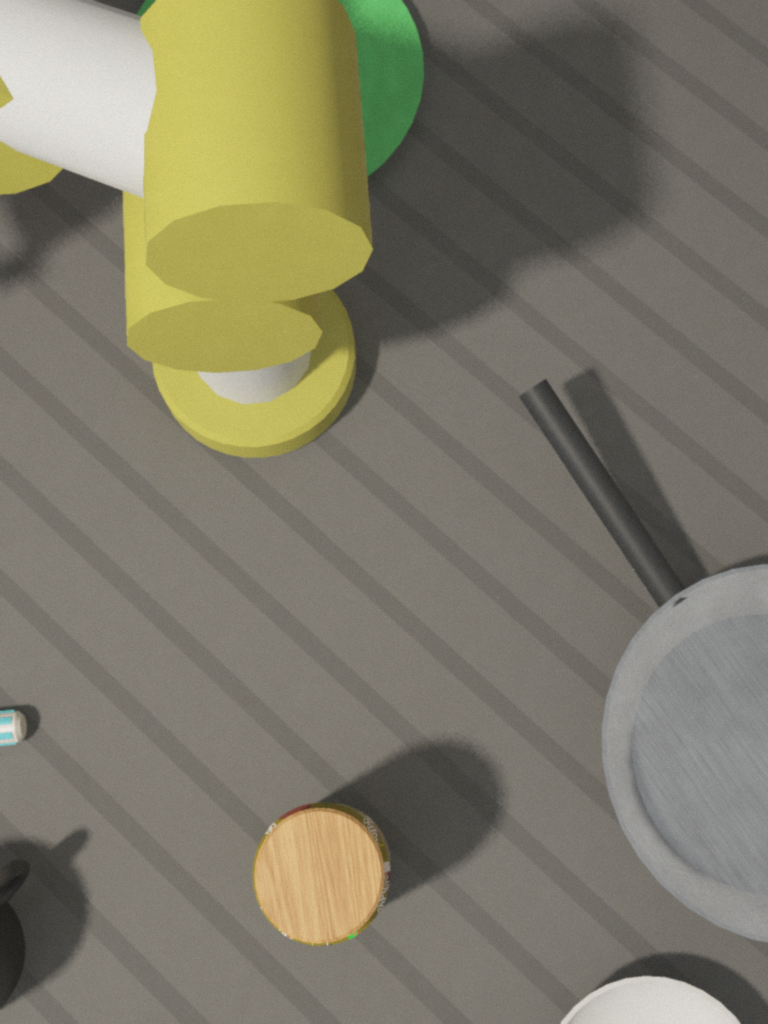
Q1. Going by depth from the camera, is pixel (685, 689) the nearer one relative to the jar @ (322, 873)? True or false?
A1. false

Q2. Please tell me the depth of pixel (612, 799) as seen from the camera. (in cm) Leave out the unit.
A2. 77.8

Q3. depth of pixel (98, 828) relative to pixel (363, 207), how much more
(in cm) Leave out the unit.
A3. 23.8

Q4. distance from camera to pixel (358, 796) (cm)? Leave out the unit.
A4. 82.4

